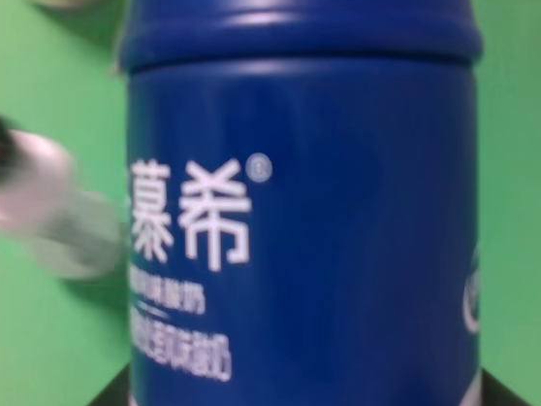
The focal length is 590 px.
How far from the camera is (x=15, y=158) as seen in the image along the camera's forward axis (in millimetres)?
218

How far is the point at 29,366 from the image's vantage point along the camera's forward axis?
0.330 meters

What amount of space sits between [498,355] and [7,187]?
0.911ft

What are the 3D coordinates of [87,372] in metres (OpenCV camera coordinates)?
(-0.102, 0.094, 0.331)

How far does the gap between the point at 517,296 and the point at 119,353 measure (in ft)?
0.772

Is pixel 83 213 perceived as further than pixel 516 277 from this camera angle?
No

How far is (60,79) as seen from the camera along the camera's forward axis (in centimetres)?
38.2

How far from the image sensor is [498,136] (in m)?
0.386

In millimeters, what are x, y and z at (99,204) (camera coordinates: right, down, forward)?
(-90, 1, 310)

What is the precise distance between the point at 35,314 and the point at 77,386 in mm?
48

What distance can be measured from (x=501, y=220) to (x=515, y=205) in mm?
14

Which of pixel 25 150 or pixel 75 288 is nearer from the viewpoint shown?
pixel 25 150

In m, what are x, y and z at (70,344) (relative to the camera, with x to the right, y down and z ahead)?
(-0.113, 0.080, 0.335)

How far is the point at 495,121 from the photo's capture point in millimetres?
389

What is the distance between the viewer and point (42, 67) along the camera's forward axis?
384 mm

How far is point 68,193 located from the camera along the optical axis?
0.795 feet

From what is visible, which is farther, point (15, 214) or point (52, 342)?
point (52, 342)

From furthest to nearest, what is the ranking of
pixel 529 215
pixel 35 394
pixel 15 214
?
pixel 529 215
pixel 35 394
pixel 15 214

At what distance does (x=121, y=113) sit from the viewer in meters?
0.380

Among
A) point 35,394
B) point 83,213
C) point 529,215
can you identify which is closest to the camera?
point 83,213

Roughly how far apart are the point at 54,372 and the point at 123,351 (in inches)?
1.51

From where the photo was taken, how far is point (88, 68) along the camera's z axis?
38.6 centimetres

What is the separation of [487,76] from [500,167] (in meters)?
0.064
